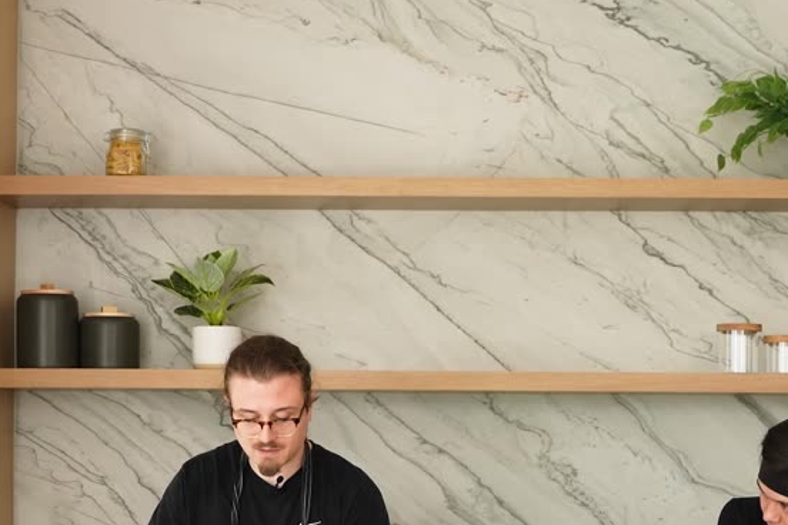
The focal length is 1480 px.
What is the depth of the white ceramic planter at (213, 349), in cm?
382.8
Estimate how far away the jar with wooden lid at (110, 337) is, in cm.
385.2
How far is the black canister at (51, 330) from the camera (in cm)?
385.0
